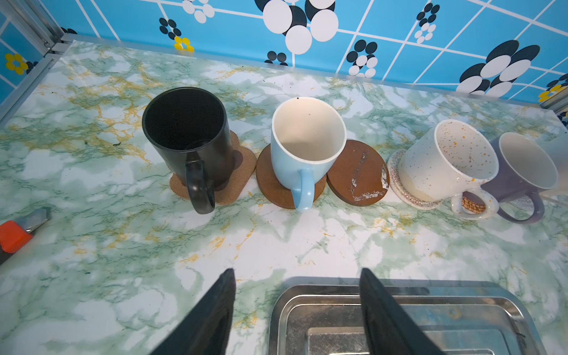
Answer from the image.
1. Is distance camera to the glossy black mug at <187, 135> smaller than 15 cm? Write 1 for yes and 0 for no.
0
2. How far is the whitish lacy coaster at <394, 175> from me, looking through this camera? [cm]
I'd say 33.9 cm.
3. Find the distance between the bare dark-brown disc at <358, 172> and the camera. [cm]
Close to 32.5 cm.
